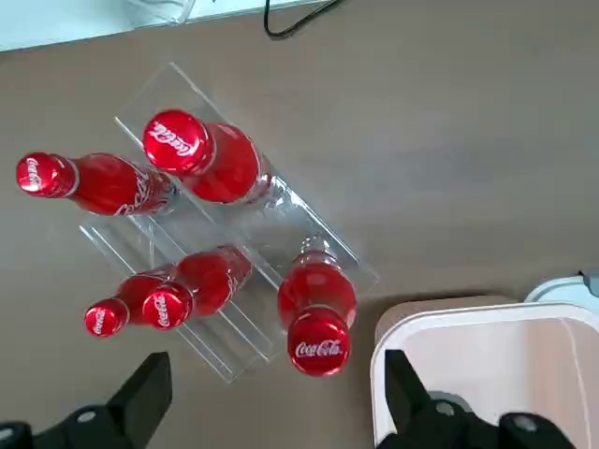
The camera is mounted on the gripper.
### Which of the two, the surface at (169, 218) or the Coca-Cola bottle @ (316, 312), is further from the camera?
The surface at (169, 218), I'd say.

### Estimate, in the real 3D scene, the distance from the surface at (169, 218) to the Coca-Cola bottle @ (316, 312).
It comes to 14.5 inches.

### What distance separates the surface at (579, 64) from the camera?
Roughly 17.8 inches.

